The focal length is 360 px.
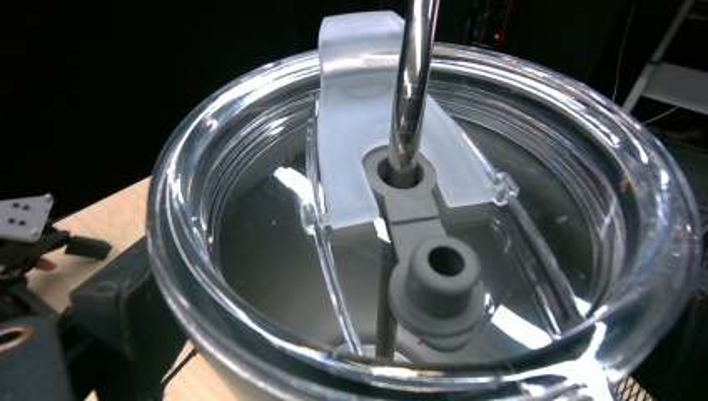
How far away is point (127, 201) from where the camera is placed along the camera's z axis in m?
0.502

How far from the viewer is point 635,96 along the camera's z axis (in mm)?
1628

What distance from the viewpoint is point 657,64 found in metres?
1.573

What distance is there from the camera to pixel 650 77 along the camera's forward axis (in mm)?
1596

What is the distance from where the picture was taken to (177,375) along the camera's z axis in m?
0.351
